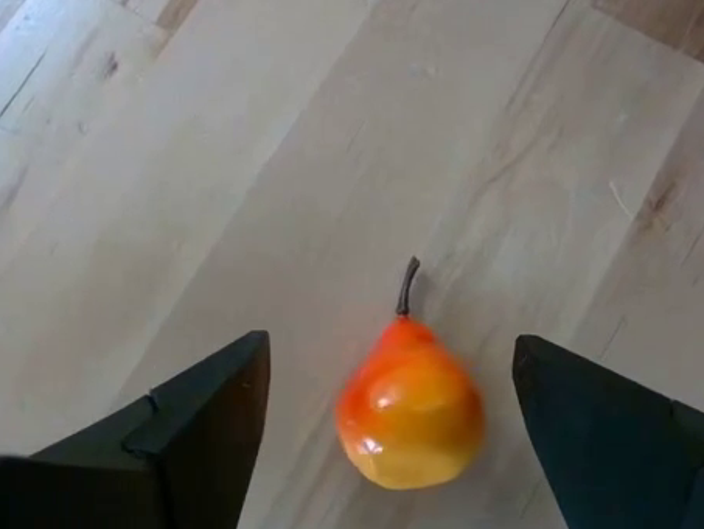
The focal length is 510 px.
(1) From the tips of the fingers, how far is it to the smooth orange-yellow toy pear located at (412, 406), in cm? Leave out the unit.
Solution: 1.2
